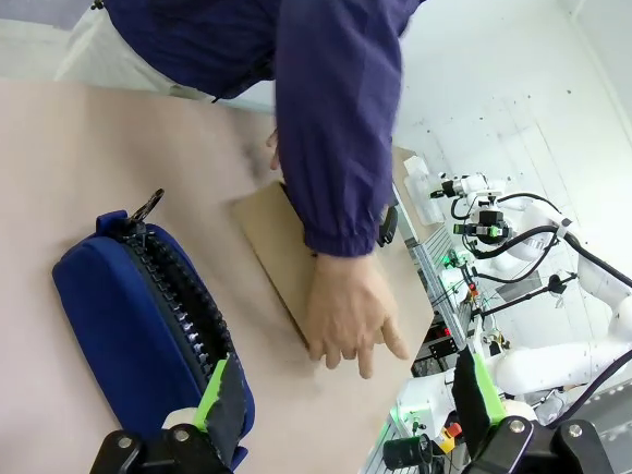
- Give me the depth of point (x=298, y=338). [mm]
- 539 mm
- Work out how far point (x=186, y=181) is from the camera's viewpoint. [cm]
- 47.4 cm
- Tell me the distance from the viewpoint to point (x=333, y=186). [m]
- 0.385 m
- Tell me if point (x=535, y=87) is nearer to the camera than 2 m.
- no
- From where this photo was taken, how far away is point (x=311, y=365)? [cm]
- 53.5 cm
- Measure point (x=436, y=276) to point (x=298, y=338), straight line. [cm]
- 147.2 cm
